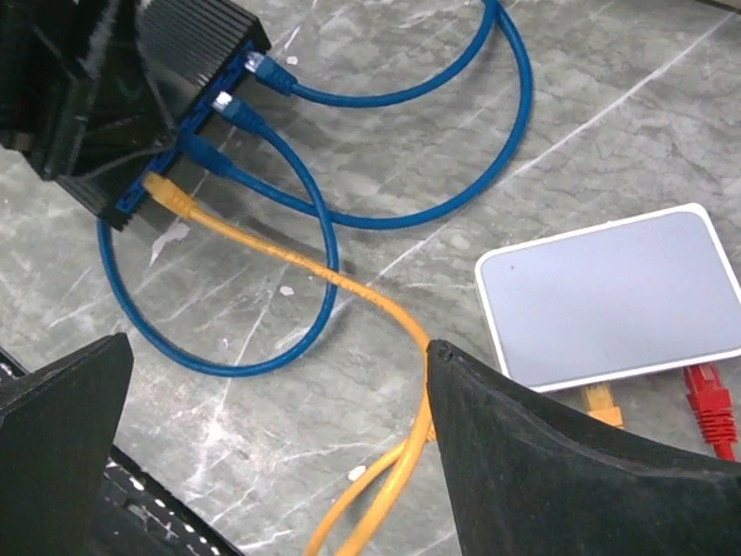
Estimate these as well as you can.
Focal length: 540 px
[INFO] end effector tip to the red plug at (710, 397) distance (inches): 8
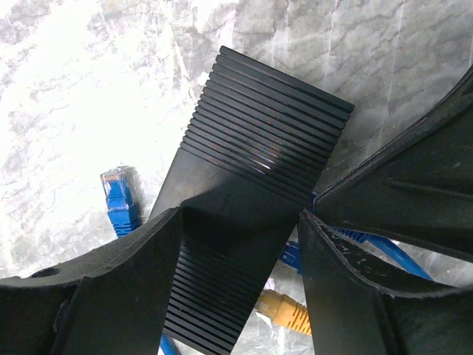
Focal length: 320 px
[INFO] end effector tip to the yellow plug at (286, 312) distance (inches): 2
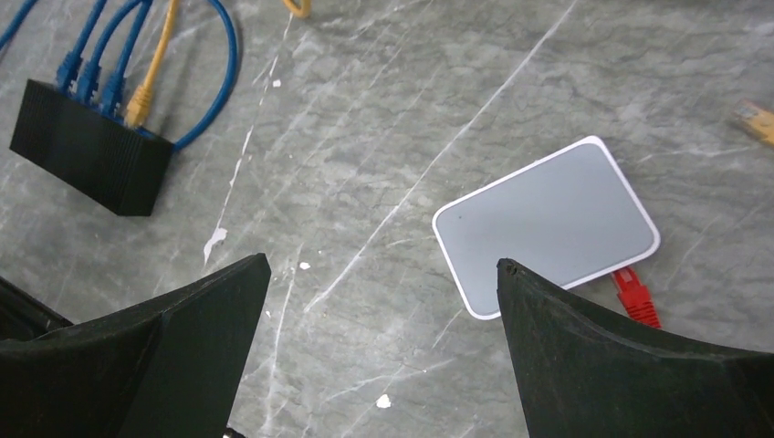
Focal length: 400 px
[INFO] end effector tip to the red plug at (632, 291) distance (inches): 5
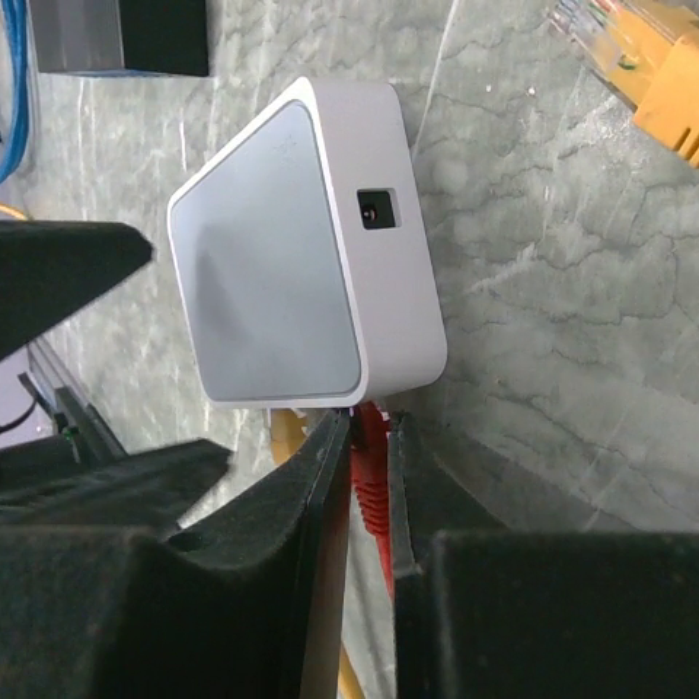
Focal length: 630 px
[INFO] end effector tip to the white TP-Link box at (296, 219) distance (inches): 2
